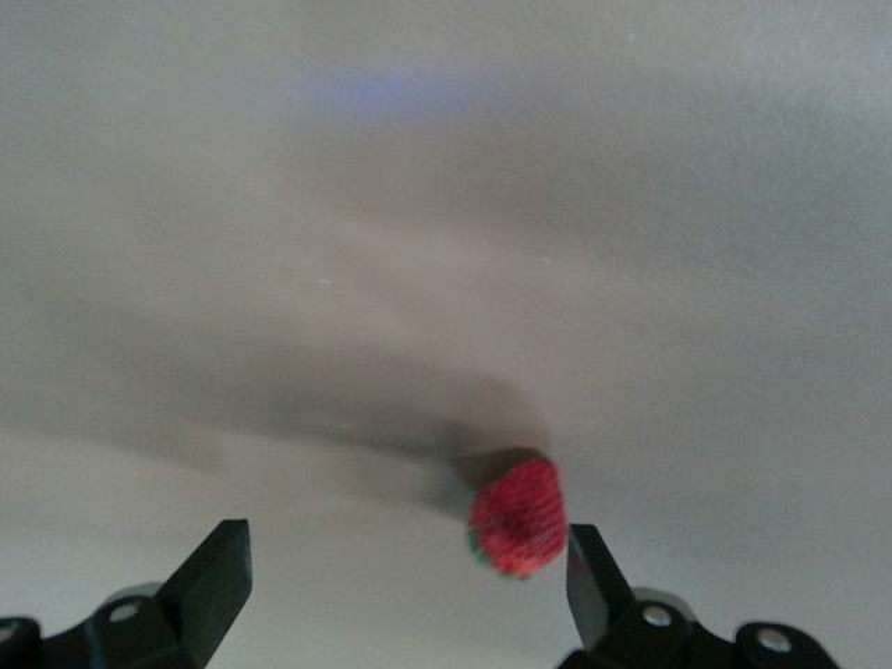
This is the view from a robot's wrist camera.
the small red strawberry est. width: 3.3 centimetres
